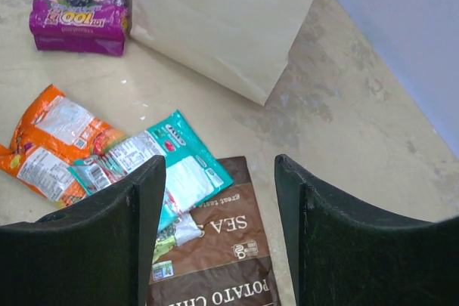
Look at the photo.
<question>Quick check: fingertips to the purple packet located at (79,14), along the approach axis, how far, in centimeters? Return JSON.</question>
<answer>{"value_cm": 33.3}</answer>
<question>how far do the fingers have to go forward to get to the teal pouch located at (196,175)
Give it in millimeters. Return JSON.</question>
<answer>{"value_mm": 122}</answer>
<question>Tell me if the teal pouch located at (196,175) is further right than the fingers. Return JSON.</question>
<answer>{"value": false}</answer>
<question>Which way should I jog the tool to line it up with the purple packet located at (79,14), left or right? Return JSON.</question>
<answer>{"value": "left"}</answer>
